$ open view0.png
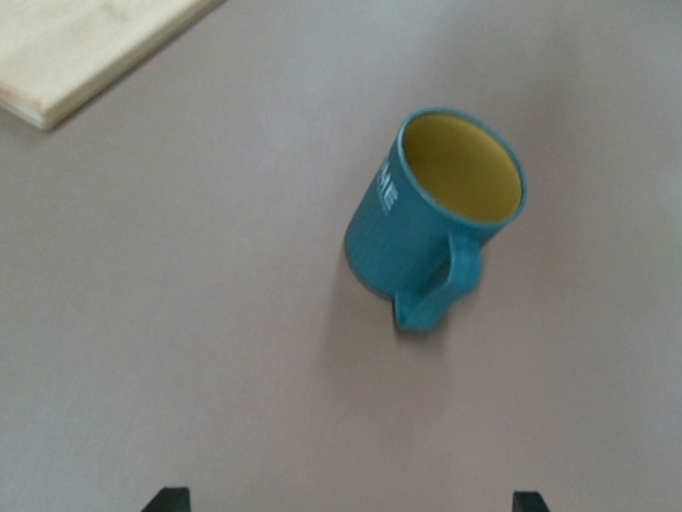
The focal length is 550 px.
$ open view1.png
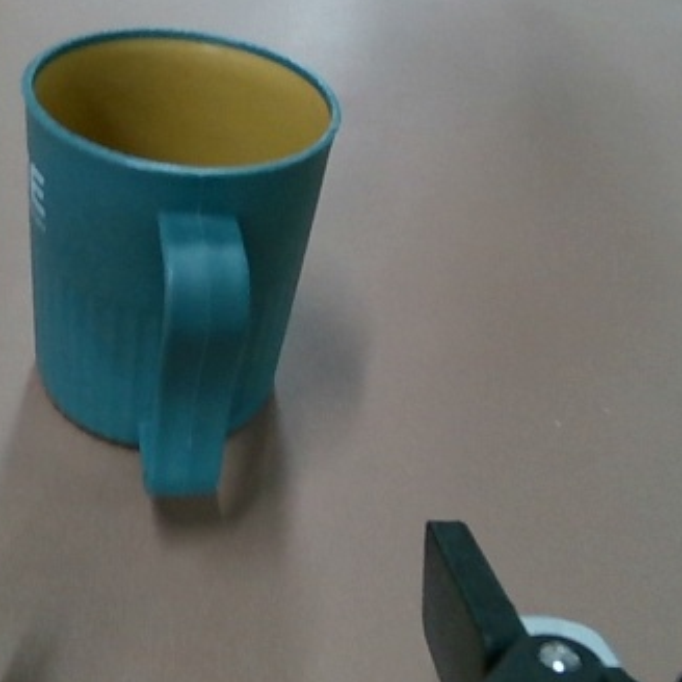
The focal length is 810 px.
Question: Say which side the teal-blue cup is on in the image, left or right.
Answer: Left

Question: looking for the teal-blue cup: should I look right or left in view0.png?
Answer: Right

